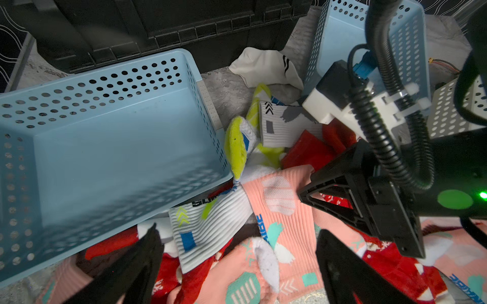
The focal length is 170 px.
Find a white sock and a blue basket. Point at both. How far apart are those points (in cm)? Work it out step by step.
White sock: pixel (284, 120), depth ≈ 29.5 cm
Blue basket: pixel (112, 150), depth ≈ 29.2 cm
Gap in the image plane ≈ 30.0 cm
Depth gap = 29.5 - 29.2 = 0.3 cm
Total distance = √(gap in the image plane² + depth gap²) = √(30.0² + 0.3²) = 30.0 cm
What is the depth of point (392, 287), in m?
0.06
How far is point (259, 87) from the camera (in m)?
0.32
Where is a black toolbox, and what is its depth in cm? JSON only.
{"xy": [88, 34], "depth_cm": 20.3}
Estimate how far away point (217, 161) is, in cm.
29.7
